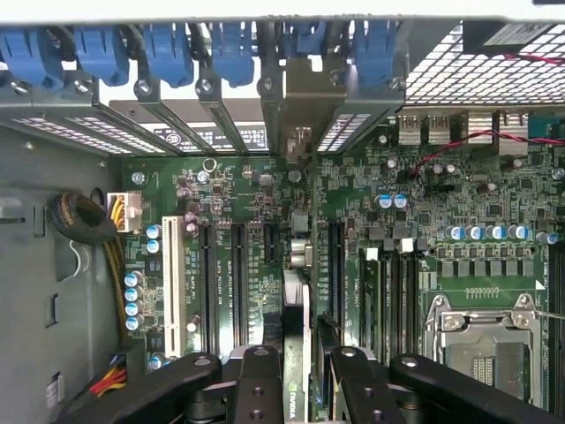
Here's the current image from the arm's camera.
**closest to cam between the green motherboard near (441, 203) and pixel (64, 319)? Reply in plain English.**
Of the two, the green motherboard near (441, 203) and pixel (64, 319), the one nearest the camera is pixel (64, 319).

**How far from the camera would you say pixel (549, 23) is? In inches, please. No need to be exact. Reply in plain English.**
The distance between the lens and pixel (549, 23) is 3 in.

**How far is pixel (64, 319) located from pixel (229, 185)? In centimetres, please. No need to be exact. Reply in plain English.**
The vector from pixel (64, 319) to pixel (229, 185) has a length of 12 cm.

